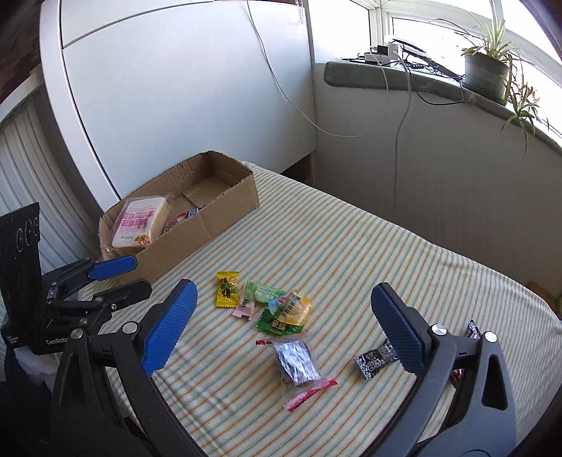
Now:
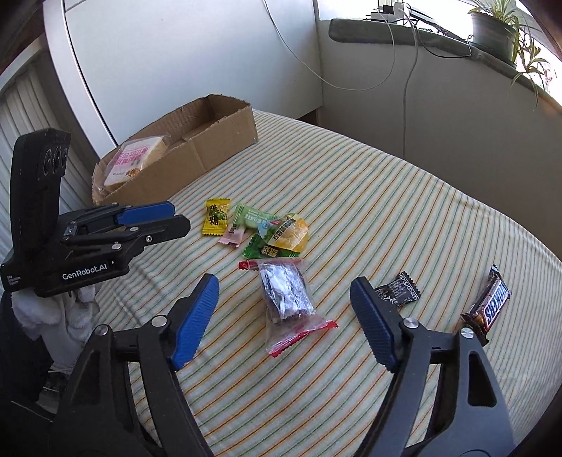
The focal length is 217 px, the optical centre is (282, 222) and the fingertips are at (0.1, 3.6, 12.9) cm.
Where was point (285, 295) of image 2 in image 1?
[297, 367]
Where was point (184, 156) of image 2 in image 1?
[192, 228]
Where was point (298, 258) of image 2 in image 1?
[303, 332]
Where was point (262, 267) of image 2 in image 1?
[277, 346]
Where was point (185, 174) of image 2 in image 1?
[193, 243]
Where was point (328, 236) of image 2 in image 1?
[328, 309]
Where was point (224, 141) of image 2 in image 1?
[228, 211]
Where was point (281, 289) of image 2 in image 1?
[293, 363]
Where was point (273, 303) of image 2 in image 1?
[287, 374]
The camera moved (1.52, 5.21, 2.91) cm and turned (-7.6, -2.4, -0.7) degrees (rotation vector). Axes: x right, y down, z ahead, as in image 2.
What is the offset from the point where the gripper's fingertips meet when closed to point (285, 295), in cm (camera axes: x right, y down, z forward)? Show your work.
In image 1: (297, 367)
Lens distortion: too large to triangulate
Depth by eye ≈ 13.0 cm
Right of the camera ≈ 0.2 cm
Down from the camera ≈ 4.6 cm
From the fingertips = (right, down, depth) − fingertips = (0.2, 4.6, 13.0) − (0.1, 3.6, 12.9) = (0.1, 1.0, 0.1) cm
Between the fingers? yes
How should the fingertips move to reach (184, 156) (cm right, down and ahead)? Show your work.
In image 1: (192, 228)
Lens distortion: too large to triangulate
Depth by eye ≈ 24.1 cm
Right of the camera ≈ -12.2 cm
Down from the camera ≈ -8.1 cm
From the fingertips = (right, down, depth) − fingertips = (-12.2, -8.1, 24.1) − (0.1, 3.6, 12.9) = (-12.3, -11.7, 11.2) cm
Between the fingers? no
